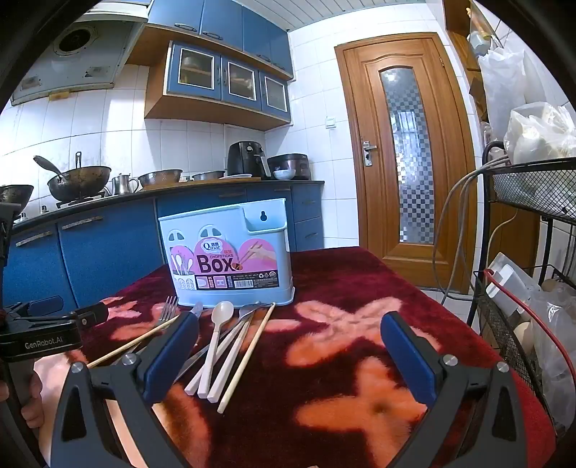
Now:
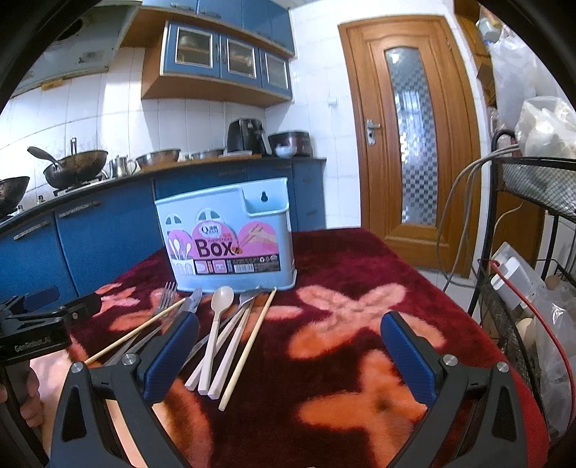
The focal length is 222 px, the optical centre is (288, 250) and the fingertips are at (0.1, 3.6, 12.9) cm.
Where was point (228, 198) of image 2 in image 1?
[229, 216]
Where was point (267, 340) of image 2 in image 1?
[266, 350]
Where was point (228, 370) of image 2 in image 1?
[227, 376]
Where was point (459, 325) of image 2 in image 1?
[455, 332]
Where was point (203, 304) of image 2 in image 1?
[204, 317]
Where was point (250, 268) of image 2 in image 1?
[250, 284]
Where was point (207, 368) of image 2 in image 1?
[207, 374]
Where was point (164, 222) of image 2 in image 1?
[167, 238]
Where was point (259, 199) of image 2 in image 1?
[259, 218]
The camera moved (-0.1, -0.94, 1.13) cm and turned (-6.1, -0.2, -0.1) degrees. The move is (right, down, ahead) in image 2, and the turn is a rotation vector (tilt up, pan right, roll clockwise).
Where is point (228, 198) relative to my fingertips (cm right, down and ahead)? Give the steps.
Match in image 1: (229, 216)
Lens distortion: small
Without the rotation = (229, 216) rotated by (6.1, 0.2, 0.1) degrees = (229, 191)
Parallax in y = 191 − 198 = -7 px, too small to triangulate
Depth ≈ 25.3 cm
Right of the camera ≈ -7.2 cm
Down from the camera ≈ -6.1 cm
Offset = (right, down, depth) − fingertips = (-7.2, -6.1, 25.3) − (0.1, 3.6, 12.9) = (-7.3, -9.7, 12.4) cm
Is that point where the fingertips would close? no
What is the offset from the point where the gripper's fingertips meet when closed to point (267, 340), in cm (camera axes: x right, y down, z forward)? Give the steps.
Match in image 1: (266, 350)
Lens distortion: too large to triangulate
Depth ≈ 18.9 cm
Right of the camera ≈ -1.9 cm
Down from the camera ≈ 8.2 cm
Offset = (right, down, depth) − fingertips = (-1.9, 8.2, 18.9) − (0.1, 3.6, 12.9) = (-2.0, 4.6, 6.0) cm
Is that point where the fingertips would close? no
